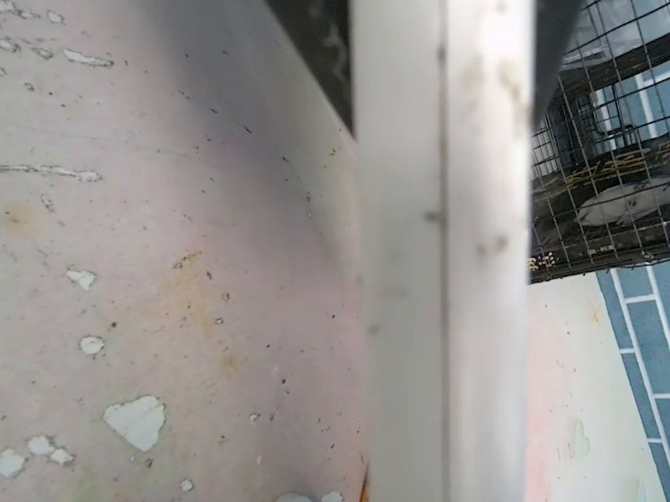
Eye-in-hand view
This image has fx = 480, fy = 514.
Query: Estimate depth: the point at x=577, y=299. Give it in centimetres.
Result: 46.2 centimetres
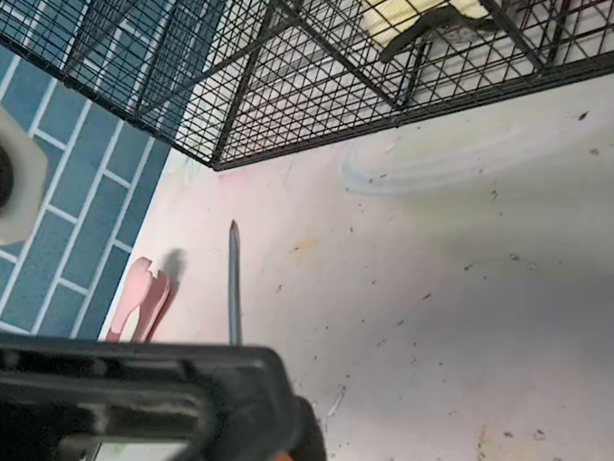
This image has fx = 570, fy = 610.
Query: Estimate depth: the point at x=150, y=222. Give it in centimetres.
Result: 57.8 centimetres
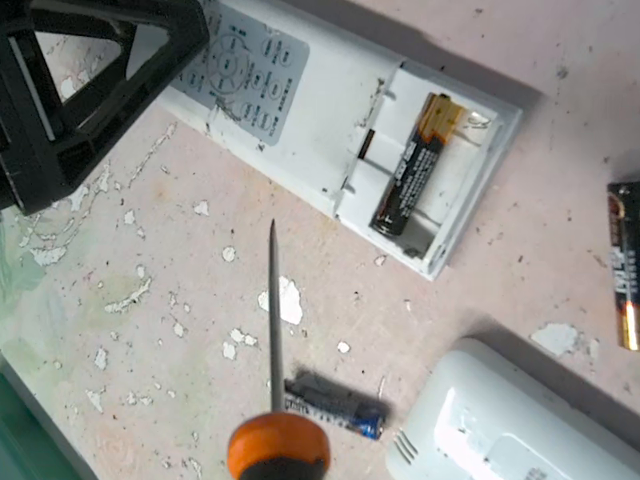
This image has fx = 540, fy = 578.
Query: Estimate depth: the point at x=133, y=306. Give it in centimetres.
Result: 26.6 centimetres
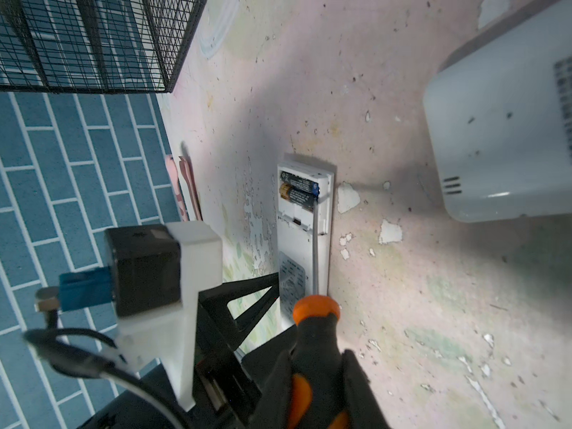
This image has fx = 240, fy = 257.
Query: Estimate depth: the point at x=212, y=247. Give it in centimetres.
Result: 12.8 centimetres
